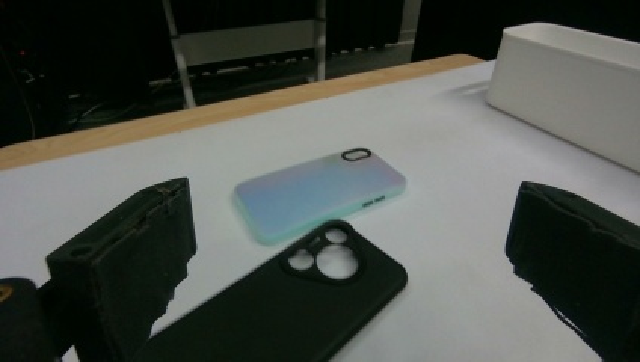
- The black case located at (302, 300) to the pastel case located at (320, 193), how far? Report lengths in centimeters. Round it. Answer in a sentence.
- In the real scene, the black case located at (302, 300) and the pastel case located at (320, 193) are separated by 10 cm, point to point.
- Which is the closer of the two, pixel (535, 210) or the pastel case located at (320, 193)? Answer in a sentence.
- Looking at pixel (535, 210) and the pastel case located at (320, 193), the camera sits closer to pixel (535, 210).
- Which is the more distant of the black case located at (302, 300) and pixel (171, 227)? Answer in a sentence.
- As for the black case located at (302, 300) and pixel (171, 227), the farther away is the black case located at (302, 300).
